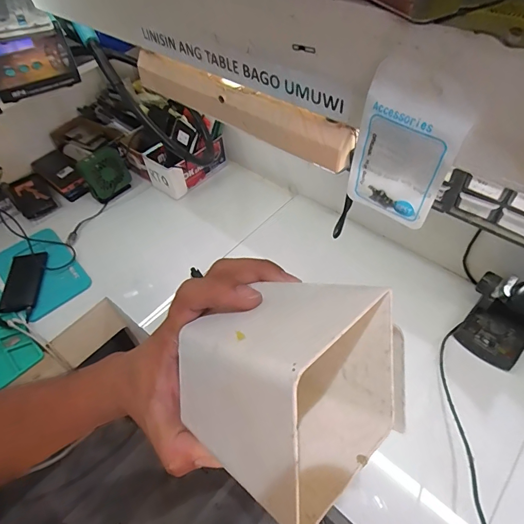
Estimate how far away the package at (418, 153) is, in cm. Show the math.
Edges: (437, 72), (371, 207)
Actual size: about 12.5 cm
Size in pixels = sqrt((437 - 371)^2 + (207 - 72)^2) = 150 px
Focal length: about 380 px
Distance = focal length * actual size / size in pixels = 380 * 12.5 / 150 = 31.7 cm
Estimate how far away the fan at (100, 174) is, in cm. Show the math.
Edges: (93, 152), (119, 194)
Actual size: about 12.5 cm
Size in pixels = sqrt((119 - 93)^2 + (194 - 152)^2) = 49 px
Distance = focal length * actual size / size in pixels = 380 * 12.5 / 49 = 96.9 cm
